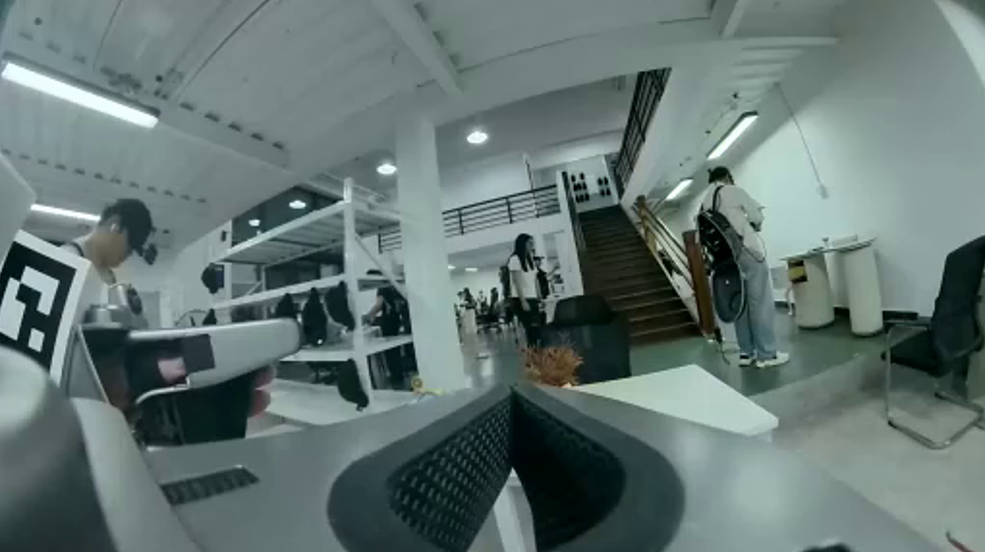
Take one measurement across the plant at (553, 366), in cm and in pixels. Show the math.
Physical span ≈ 20.0 cm
Edge pixels: (524, 366), (580, 366)
Span in the image = 580 - 524 = 56 px
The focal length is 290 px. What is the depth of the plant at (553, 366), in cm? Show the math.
Distance = focal length × physical span / span in the image = 290 × 20.0 / 56 = 103.6 cm
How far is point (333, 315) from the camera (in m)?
1.365
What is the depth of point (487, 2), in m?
1.417
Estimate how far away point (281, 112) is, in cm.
181.8
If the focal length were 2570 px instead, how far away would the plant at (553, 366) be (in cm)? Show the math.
Distance = focal length × physical span / span in the image = 2570 × 20.0 / 56 = 917.9 cm
